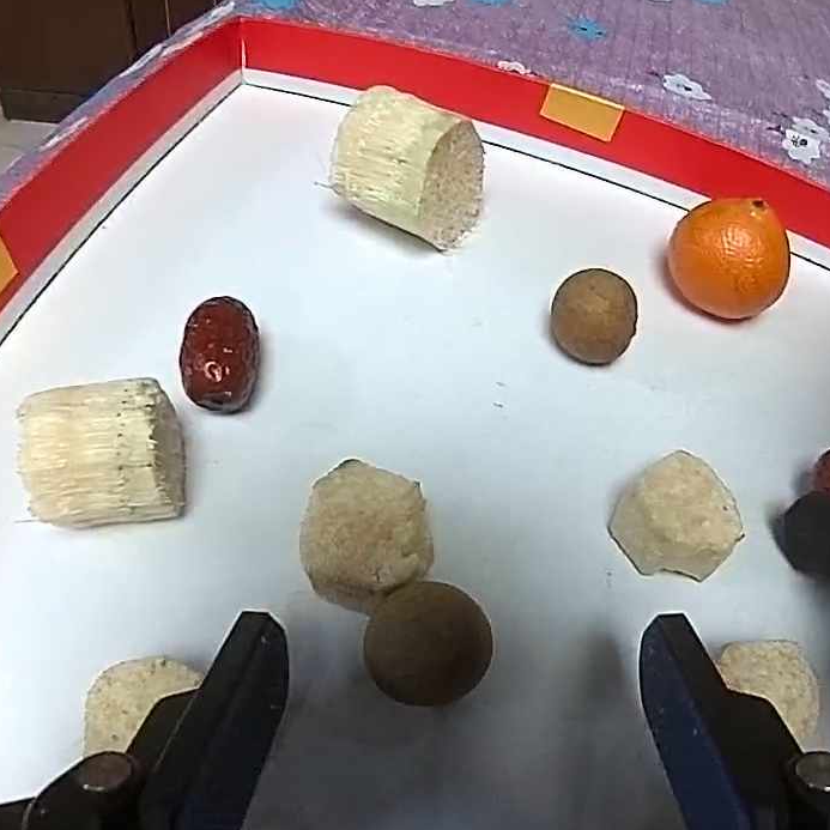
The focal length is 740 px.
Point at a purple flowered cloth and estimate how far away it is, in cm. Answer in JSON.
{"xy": [761, 43], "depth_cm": 34.0}
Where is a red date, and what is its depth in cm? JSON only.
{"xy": [222, 335], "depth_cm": 15.2}
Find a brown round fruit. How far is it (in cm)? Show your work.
Location: (594, 309)
Opposite edges: (594, 268), (594, 364)
Size in pixels = 364 - 268 = 96 px
Actual size ~ 2.3 cm
Depth = focal length * actual size / size in pixels = 740 * 2.3 / 96 = 17.7 cm
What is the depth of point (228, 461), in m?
0.153
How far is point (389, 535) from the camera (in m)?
0.133
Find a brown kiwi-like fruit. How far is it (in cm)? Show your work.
Location: (428, 632)
Opposite edges: (363, 643), (491, 643)
Size in pixels = 491 - 363 = 128 px
Actual size ~ 2.2 cm
Depth = focal length * actual size / size in pixels = 740 * 2.2 / 128 = 12.7 cm
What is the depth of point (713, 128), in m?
0.272
